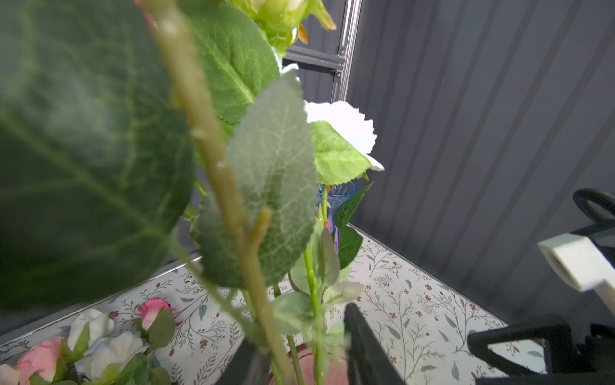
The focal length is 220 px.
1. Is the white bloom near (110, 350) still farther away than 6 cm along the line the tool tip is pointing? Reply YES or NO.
YES.
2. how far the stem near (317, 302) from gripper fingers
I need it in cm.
Roughly 5.6 cm.
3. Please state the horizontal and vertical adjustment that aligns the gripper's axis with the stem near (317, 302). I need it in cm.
Right by 0.8 cm, down by 4.0 cm.
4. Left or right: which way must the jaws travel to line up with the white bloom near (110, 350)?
Left.
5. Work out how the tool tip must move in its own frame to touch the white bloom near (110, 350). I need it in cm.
Left by 26.9 cm, down by 22.5 cm, forward by 11.5 cm.
